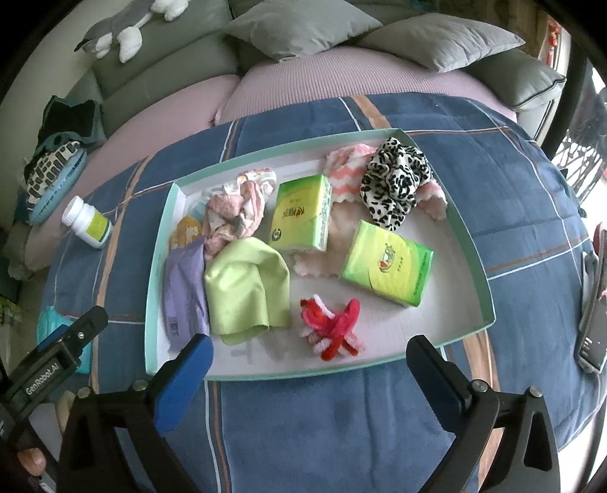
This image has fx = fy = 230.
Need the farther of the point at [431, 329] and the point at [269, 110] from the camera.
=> point at [269, 110]
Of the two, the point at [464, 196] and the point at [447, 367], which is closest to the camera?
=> point at [447, 367]
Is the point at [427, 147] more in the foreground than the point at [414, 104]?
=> yep
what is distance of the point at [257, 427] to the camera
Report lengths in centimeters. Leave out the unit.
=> 15.1
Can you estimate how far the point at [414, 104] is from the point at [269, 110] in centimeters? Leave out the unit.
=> 27.1
